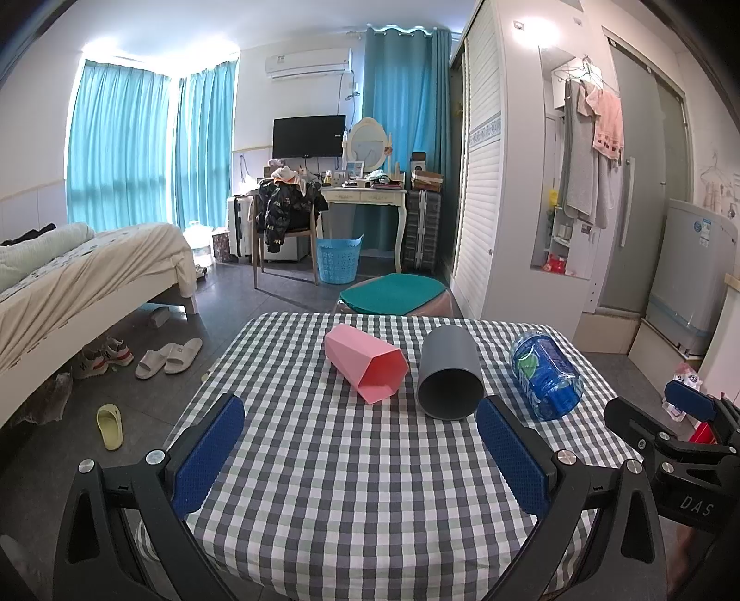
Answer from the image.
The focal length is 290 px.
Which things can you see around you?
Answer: I can see a pink container, a grey cup and a blue translucent container on a checked cloth, with a bed, slippers, a desk, a chair, a blue basket, curtains and hanging towels around the room.
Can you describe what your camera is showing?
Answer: Black gripper jaws with blue pads are in front of a table with a checked cloth and three containers lying on it, in a bedroom with teal curtains.
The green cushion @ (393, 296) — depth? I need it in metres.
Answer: 0.709 m, roughly.
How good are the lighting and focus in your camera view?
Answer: The room is well lit and mostly in focus, though the window and a ceiling light are overexposed and the wide lens bends the edges.
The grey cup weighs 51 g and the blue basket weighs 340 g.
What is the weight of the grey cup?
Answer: 51 g
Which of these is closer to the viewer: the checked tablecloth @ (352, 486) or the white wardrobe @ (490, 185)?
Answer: I'd say the checked tablecloth.
